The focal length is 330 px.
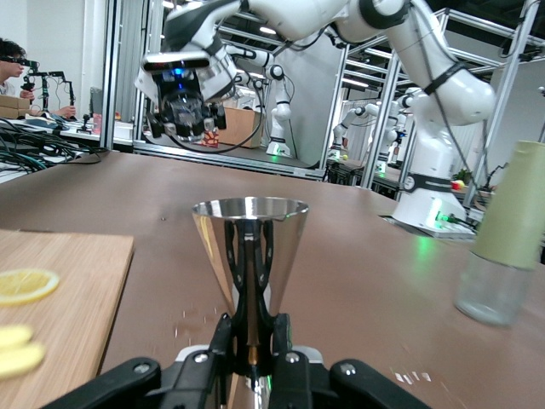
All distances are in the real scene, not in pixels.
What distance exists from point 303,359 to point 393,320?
12.41 inches

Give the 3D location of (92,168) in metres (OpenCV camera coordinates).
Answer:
(-0.531, -0.116, 0.951)

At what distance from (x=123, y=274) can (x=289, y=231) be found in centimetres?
28.9

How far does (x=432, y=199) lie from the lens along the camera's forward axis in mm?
870

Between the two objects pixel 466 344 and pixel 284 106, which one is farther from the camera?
pixel 284 106

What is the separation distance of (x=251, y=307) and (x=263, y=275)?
0.015 metres

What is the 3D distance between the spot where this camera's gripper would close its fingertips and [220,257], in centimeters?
6.3

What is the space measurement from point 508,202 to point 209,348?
429 mm

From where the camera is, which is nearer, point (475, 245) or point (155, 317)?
point (155, 317)

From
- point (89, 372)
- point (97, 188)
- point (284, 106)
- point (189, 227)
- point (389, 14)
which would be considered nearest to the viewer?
point (89, 372)

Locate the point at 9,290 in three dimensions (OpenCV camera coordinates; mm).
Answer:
(-224, 70, 276)

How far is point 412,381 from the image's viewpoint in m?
0.291

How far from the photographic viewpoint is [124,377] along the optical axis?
0.105 metres

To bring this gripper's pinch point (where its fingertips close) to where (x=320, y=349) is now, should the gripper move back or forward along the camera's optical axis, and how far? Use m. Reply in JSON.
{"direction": "forward", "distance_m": 0.148}

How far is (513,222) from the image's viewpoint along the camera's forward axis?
0.406m

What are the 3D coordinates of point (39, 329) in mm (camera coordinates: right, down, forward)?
(-175, 90, 243)

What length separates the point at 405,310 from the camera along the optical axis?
1.396 ft

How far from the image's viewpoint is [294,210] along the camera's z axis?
0.503 feet

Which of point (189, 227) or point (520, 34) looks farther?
point (520, 34)

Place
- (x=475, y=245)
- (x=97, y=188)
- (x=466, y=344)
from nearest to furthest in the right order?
1. (x=466, y=344)
2. (x=475, y=245)
3. (x=97, y=188)

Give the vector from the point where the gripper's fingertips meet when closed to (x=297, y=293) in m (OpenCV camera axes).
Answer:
(0.039, 0.045, 0.253)

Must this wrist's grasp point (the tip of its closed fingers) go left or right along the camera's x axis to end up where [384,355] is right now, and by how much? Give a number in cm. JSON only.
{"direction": "right", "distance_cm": 11.8}

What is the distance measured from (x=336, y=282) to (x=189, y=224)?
29.1cm

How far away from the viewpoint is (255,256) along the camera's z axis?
0.383 feet

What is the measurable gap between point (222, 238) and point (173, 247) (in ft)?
1.303

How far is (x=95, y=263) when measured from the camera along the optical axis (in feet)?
1.180

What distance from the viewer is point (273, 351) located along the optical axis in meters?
0.127
